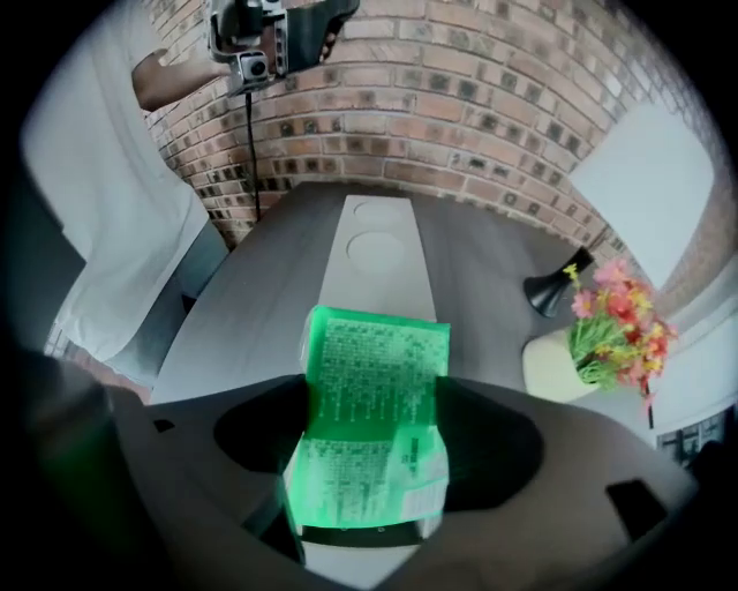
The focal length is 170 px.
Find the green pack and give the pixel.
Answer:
(375, 404)

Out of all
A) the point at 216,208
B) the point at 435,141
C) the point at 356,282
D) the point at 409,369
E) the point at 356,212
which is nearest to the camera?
the point at 409,369

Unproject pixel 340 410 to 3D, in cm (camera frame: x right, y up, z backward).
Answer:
(-1.5, -5.8, -7.6)

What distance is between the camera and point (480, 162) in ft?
1.187

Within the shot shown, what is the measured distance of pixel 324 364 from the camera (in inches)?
3.24

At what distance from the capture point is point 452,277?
0.291 m

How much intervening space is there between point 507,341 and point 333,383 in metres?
0.280

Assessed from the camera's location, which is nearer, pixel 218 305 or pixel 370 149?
pixel 218 305

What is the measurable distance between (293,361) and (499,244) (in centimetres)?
49.5

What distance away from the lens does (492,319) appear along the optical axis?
24.9 centimetres

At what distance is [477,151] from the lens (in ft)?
1.120

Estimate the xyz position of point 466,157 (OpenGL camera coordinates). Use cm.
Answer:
(26.0, 36.6, -36.4)

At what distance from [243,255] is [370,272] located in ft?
0.907

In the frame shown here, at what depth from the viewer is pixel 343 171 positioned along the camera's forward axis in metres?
0.466

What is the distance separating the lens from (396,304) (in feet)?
0.575

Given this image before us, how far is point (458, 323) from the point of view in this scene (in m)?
0.242

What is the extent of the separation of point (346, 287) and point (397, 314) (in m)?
0.060

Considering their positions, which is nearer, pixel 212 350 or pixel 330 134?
pixel 212 350
